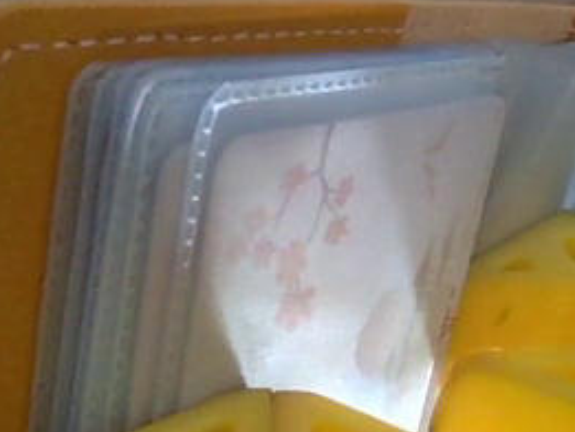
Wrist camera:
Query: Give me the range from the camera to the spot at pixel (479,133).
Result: The spot at pixel (479,133) sits about 11.1 cm away.
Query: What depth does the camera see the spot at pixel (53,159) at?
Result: Its depth is about 7.4 cm.
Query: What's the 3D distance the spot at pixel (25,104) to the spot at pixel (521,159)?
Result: Somewhere around 7.8 cm.
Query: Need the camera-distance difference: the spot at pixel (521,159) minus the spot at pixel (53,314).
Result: The gap is 4.7 cm.
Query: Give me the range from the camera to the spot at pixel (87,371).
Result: Around 7.9 cm.
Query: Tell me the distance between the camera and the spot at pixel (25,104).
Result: I'd estimate 7.0 cm.
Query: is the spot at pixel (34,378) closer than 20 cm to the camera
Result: yep
